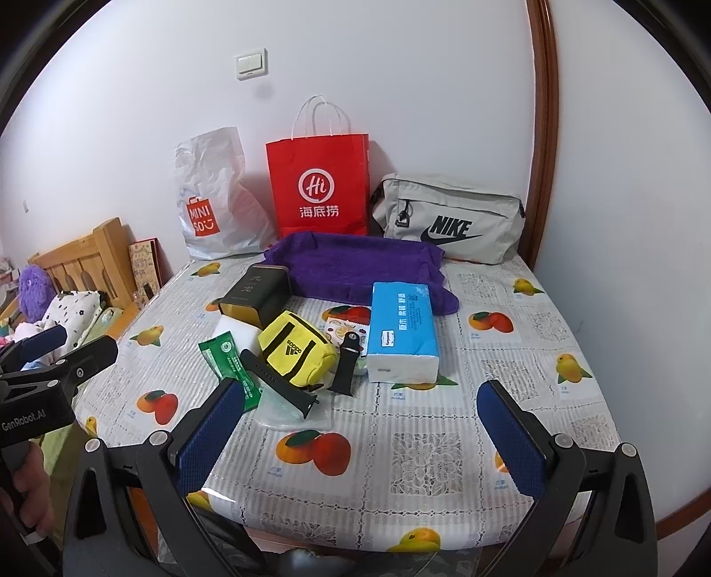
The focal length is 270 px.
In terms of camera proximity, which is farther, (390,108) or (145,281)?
(145,281)

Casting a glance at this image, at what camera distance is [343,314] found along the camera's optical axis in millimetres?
463

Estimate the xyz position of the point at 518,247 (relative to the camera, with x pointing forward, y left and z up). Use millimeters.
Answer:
(754, -498, 172)

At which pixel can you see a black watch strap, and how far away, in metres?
(278, 382), 0.313 metres

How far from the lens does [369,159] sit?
657 millimetres

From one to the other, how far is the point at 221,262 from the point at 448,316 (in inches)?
21.70

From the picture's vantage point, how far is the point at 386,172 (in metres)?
0.677

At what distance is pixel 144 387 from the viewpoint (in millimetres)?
316

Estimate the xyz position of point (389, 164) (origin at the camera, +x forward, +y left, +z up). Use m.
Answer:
(0.664, -0.073, 0.367)

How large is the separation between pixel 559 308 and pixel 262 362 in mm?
733

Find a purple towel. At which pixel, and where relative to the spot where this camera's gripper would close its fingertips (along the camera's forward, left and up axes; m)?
(356, 264), offset (0.458, 0.013, 0.116)

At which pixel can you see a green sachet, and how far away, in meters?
(229,364), 0.339 meters

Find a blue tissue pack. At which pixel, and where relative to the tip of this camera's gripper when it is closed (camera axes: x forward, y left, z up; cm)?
(402, 331), offset (21.0, -5.0, -0.1)

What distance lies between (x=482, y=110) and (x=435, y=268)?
48.3cm

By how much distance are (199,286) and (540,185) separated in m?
0.942

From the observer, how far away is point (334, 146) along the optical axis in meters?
0.536

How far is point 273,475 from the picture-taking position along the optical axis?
0.240 metres

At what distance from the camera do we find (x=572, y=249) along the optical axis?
0.545 m

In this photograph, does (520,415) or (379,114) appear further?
(379,114)

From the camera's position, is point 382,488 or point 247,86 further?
point 247,86

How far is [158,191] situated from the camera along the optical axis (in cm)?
69.0
